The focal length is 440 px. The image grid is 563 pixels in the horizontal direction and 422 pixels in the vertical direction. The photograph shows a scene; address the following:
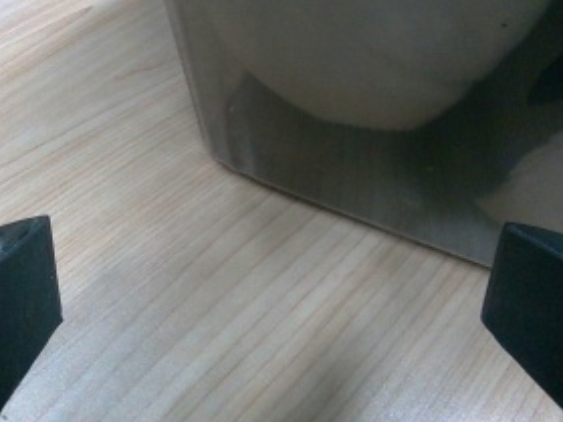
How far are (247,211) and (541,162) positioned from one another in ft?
0.326

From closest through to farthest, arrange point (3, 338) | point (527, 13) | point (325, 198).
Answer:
1. point (3, 338)
2. point (527, 13)
3. point (325, 198)

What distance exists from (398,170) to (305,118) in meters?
0.035

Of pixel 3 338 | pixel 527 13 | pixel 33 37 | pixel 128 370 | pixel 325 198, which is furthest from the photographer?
pixel 33 37

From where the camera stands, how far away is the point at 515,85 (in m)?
0.105

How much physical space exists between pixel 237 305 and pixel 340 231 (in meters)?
0.048

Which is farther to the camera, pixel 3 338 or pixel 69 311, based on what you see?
pixel 69 311

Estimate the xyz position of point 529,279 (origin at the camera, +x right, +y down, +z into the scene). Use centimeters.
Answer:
(4.4, 1.2, 8.4)

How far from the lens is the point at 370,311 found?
6.01 inches

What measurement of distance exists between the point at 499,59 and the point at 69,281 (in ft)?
0.474

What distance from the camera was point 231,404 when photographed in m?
0.133

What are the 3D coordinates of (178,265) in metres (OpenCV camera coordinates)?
(-0.038, 0.020, 0.156)

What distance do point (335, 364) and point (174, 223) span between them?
3.03 inches

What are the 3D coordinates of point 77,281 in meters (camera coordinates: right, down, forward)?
(-0.073, 0.025, 0.150)

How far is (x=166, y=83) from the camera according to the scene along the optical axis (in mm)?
205

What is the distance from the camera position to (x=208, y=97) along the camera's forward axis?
150 mm

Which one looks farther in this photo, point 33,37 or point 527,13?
point 33,37

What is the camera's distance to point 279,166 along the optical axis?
0.161m

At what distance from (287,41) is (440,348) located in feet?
0.354

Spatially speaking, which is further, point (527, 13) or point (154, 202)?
point (154, 202)

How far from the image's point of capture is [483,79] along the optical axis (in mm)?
107

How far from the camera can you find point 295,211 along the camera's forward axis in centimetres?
17.2

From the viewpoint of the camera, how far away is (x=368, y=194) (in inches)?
6.08
